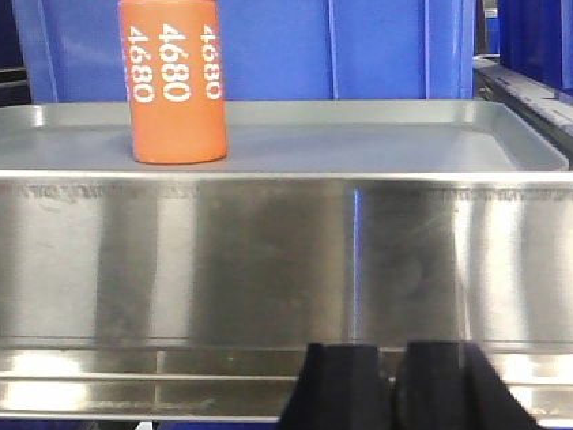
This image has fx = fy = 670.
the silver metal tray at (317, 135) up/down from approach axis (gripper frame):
4.2 centimetres down
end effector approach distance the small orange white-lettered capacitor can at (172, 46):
22.2 centimetres
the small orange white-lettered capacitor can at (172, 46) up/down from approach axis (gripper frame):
2.6 centimetres up
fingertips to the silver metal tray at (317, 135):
32.3 centimetres
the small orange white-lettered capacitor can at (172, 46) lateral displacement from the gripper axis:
9.7 centimetres left
